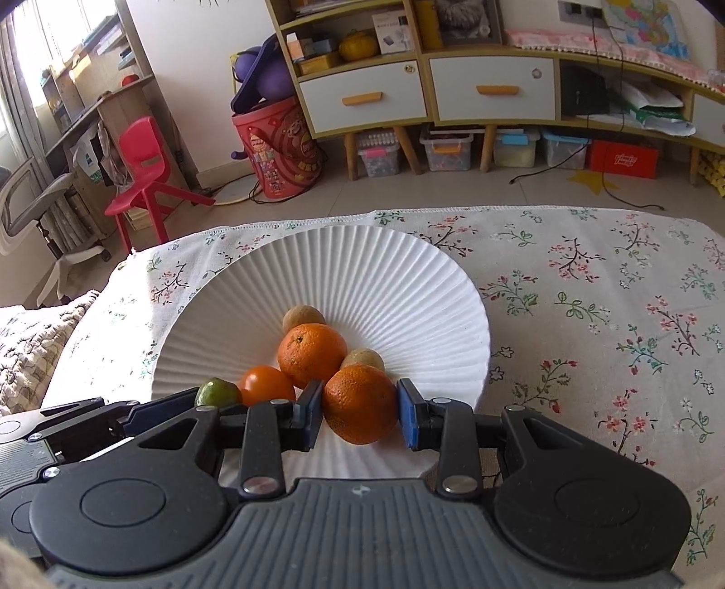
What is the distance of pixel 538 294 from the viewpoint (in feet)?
0.74

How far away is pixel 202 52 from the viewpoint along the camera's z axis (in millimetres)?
985

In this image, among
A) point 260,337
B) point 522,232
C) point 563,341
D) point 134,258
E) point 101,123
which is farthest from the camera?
point 101,123

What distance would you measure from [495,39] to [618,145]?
53.5cm

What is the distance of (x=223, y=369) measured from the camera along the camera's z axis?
8.43 inches

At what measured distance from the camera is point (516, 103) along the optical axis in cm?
76.0

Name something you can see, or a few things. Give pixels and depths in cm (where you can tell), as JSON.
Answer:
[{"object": "red plastic chair", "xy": [142, 174], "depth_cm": 114.9}, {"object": "red patterned bin", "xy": [276, 150], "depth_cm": 104.3}, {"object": "window", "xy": [32, 41]}, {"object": "tiled floor", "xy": [408, 193], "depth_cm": 99.8}]

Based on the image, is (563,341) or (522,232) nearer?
(563,341)

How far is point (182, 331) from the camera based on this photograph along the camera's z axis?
0.22m

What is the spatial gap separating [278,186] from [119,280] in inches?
34.67

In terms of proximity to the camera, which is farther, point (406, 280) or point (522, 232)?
point (522, 232)

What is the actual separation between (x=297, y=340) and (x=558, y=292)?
19.0 centimetres

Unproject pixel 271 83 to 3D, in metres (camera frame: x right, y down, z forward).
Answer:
(-0.283, -0.725, 0.885)

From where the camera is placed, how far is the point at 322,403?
5.05 inches

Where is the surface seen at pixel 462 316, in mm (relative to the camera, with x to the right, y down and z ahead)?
(58, 4, 183)

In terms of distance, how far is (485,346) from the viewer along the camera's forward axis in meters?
0.16

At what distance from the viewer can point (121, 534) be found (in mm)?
35

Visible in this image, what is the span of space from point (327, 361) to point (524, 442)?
13.2cm
